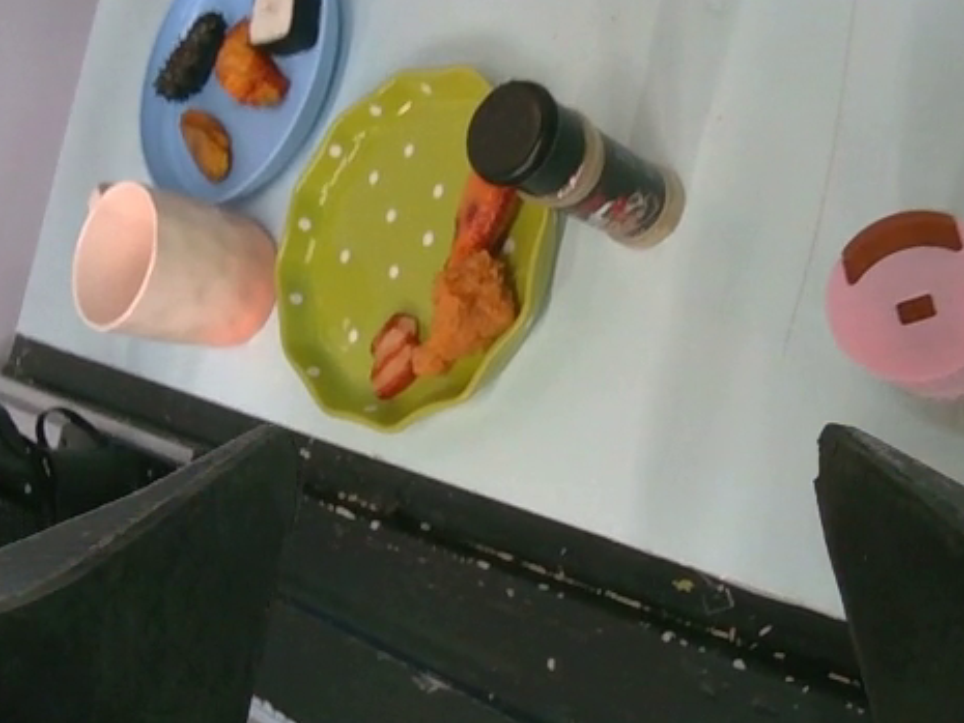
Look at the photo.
To stack the black rail at pixel (606, 566) on top of the pink-lidded jar at pixel (927, 303), which way across the picture must the black rail at pixel (606, 566) be moved, left or right? -> right
Working up from the photo's lower edge, would the pink-lidded jar at pixel (927, 303) be met sooner than the black rail at pixel (606, 566)? -> no
Measuring x from the photo's centre, increasing to the right, is the pink-lidded jar at pixel (927, 303)'s horizontal error positive or negative? -> positive
